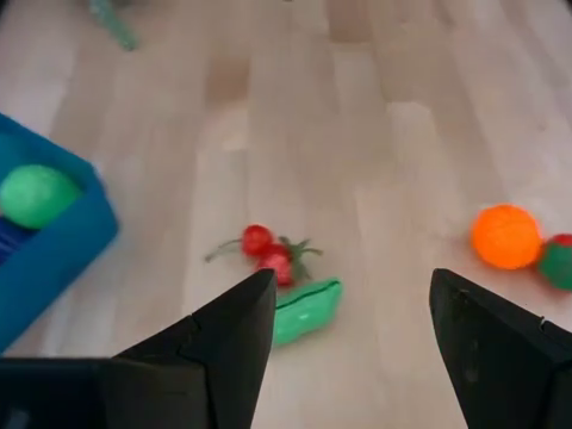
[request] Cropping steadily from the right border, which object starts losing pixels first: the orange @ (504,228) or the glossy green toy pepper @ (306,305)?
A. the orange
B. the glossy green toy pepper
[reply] A
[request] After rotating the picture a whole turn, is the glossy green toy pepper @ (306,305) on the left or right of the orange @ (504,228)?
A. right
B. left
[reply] B
